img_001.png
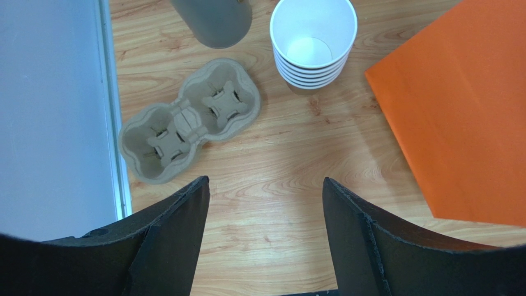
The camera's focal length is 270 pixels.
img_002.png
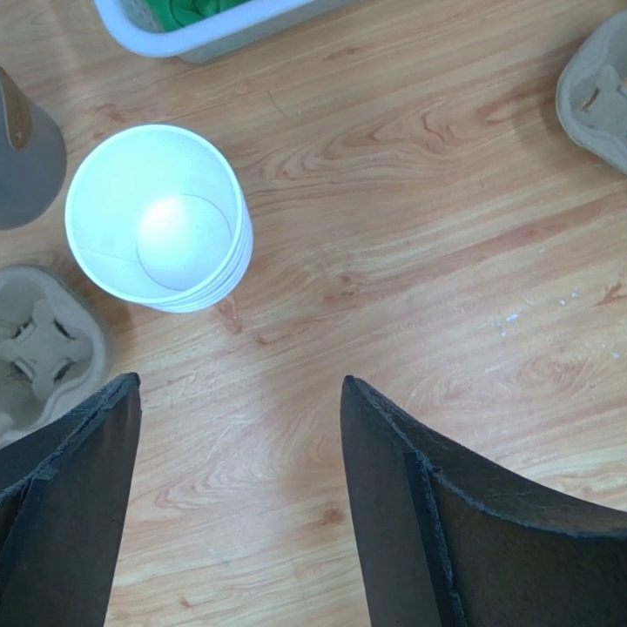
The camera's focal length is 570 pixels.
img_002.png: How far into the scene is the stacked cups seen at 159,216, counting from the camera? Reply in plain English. Maybe 36.4 cm.
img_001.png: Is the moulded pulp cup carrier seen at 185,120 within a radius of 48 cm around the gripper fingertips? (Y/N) Y
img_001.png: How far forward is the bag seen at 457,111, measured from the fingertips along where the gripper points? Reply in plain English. Around 10.8 cm forward.
